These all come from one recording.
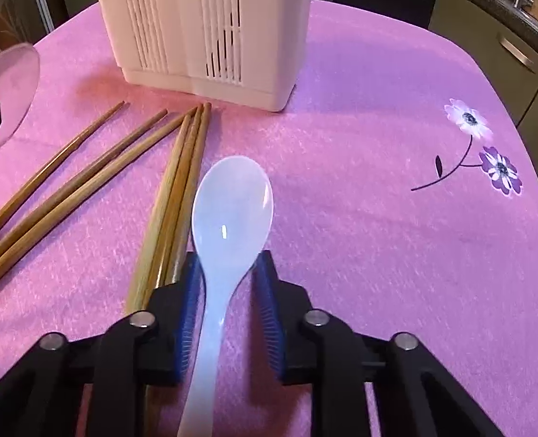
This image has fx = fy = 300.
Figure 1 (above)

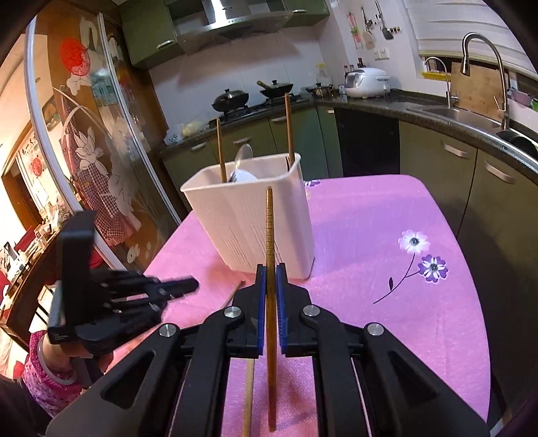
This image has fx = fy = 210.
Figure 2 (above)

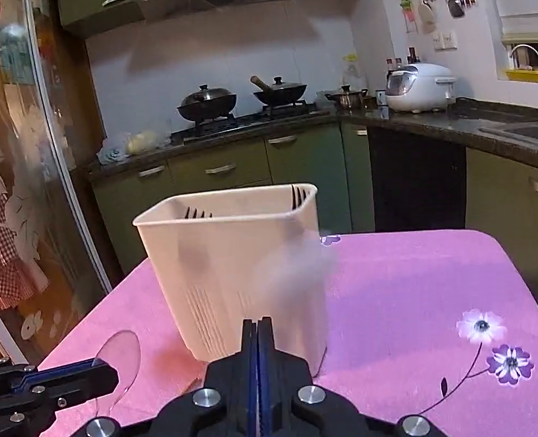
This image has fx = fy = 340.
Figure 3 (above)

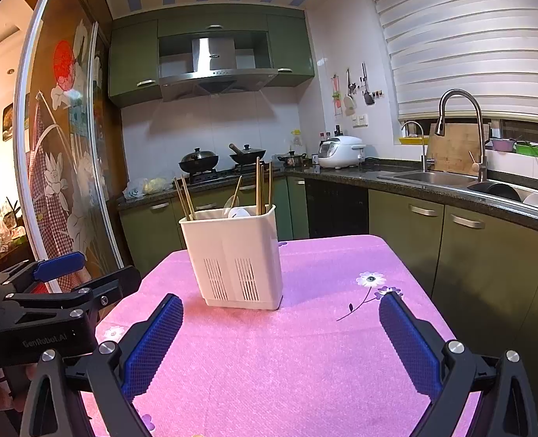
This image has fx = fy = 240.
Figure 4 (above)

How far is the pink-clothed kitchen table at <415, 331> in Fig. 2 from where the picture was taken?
0.165 metres

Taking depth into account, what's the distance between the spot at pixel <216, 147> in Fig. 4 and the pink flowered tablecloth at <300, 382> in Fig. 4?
2.165 metres

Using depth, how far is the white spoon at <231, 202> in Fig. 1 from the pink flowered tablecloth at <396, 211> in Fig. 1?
0.091 metres

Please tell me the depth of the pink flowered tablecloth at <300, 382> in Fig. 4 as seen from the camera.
0.225 metres

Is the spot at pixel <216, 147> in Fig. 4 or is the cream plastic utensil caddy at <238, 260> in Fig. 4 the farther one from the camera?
The spot at pixel <216, 147> in Fig. 4

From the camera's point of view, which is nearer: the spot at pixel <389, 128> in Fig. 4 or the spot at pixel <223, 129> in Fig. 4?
The spot at pixel <389, 128> in Fig. 4

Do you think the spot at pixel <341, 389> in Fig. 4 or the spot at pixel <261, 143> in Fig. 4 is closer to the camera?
The spot at pixel <341, 389> in Fig. 4

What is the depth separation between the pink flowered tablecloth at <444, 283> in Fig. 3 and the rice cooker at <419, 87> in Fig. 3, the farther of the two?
0.856 metres

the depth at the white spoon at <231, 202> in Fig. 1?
0.136 metres

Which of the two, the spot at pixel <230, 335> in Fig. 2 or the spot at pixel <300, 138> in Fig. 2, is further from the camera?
The spot at pixel <300, 138> in Fig. 2

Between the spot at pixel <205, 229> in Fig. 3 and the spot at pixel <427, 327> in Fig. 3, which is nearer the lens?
The spot at pixel <205, 229> in Fig. 3

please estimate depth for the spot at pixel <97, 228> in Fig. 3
1.502 metres

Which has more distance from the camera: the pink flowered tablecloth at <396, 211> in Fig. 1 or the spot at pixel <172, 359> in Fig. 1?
The pink flowered tablecloth at <396, 211> in Fig. 1

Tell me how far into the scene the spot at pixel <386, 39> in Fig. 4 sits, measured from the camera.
1.226 metres

